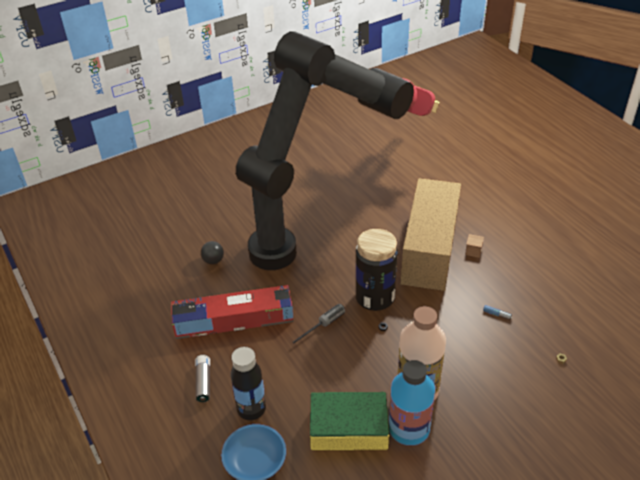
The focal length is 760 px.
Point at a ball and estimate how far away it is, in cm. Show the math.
Location: (212, 252)
Opposite edges: (204, 261), (220, 244)
Span in the image = √((220 − 204)² + (261 − 244)²) = 23 px
Real span ≈ 4.0 cm
Distance = focal length × real span / span in the image = 760 × 4.0 / 23 = 132.2 cm
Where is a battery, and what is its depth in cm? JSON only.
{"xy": [202, 379], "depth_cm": 109.3}
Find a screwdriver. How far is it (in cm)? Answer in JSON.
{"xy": [326, 318], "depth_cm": 117.5}
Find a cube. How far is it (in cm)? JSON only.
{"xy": [474, 245], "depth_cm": 127.2}
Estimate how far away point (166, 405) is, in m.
1.087
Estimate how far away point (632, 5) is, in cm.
218.8
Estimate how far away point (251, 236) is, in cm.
128.8
